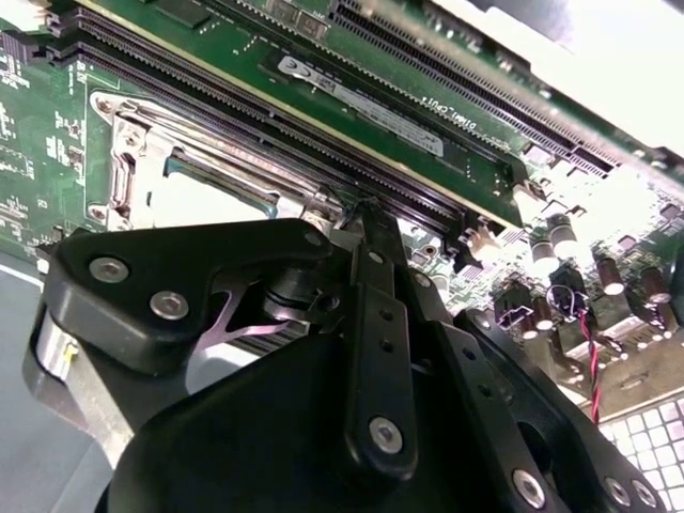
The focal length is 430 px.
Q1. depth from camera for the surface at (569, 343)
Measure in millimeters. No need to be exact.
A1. 169mm

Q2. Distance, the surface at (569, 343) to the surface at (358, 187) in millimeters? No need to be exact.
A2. 107mm

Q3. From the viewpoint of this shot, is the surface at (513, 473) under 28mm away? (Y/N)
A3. N

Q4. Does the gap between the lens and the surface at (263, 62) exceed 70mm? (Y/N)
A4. Y

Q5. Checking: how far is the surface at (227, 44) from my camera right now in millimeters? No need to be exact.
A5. 101mm

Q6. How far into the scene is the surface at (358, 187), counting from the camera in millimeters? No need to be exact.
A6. 146mm

